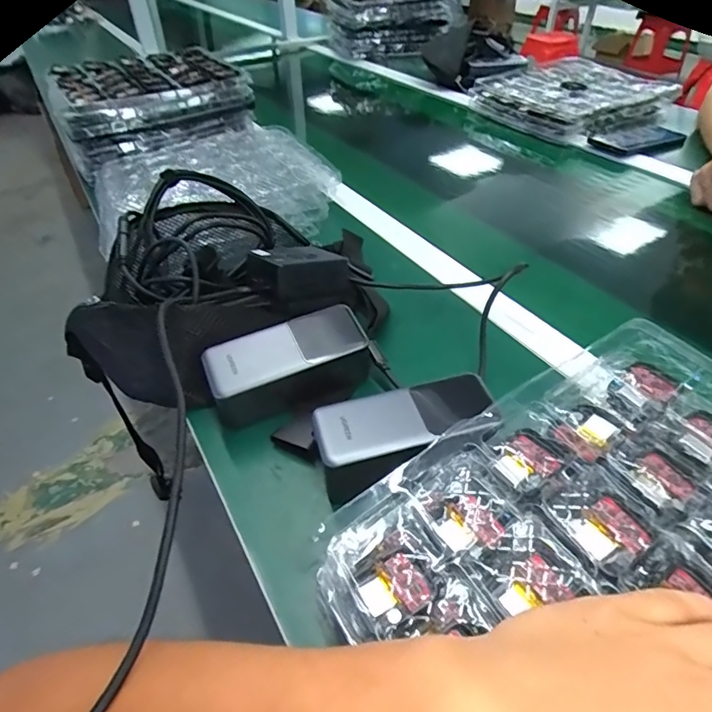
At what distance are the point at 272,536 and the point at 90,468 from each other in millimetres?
1047

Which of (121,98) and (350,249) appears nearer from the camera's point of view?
(350,249)

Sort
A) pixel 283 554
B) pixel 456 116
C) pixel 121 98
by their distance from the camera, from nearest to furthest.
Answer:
pixel 283 554, pixel 121 98, pixel 456 116

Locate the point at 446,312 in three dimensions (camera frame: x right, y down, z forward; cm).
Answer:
(9.4, -4.5, 50.4)

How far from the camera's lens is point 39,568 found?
1.048m

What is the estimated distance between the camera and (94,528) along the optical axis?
109.5 centimetres

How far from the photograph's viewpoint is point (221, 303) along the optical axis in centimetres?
44.2

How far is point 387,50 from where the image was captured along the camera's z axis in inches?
51.82

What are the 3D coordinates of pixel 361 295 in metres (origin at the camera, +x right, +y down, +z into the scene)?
(0.005, -0.062, 0.500)

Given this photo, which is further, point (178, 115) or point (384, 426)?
point (178, 115)

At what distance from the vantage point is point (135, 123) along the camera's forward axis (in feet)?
2.490

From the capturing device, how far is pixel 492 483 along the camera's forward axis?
0.946 feet

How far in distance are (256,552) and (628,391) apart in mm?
282

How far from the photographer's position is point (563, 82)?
951mm

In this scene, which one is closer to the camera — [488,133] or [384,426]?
[384,426]

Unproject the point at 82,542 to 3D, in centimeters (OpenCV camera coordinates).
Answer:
(-60.5, 41.4, 108.3)

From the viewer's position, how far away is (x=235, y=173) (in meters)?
0.677

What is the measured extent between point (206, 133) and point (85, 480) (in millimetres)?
863

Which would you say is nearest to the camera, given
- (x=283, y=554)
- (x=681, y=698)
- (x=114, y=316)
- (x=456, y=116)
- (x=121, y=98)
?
(x=681, y=698)

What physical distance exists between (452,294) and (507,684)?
38.5cm

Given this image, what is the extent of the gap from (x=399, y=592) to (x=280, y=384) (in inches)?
7.35

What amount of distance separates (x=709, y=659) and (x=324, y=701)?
0.502 ft

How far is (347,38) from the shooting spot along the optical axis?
132.5 cm
